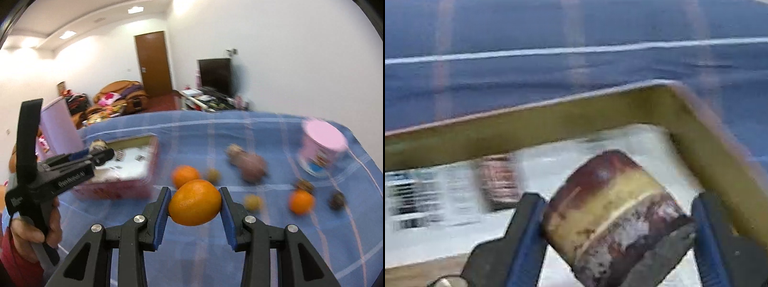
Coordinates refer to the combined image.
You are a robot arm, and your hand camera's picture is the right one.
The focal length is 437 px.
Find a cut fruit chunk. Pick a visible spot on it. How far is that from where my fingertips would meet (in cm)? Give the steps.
Where the fingertips would meet: pixel (617, 209), depth ~ 13.1 cm
Cut fruit chunk: pixel (620, 228), depth ~ 9.7 cm
Ahead = object depth - fingertip depth = 9.7 - 13.1 = -3.4 cm
Right of the fingertips ~ 0.1 cm
Down from the fingertips ~ -0.4 cm
Total distance = sqrt(ahead**2 + right**2 + down**2) = sqrt((-3.4)**2 + 0.1**2 + (-0.4)**2) = 3.4 cm
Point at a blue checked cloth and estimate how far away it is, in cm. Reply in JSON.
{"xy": [703, 35], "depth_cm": 30.4}
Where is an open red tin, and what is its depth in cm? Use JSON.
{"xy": [727, 153], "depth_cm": 21.5}
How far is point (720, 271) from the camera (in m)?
0.088
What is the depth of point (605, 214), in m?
0.099
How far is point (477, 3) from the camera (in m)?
0.295
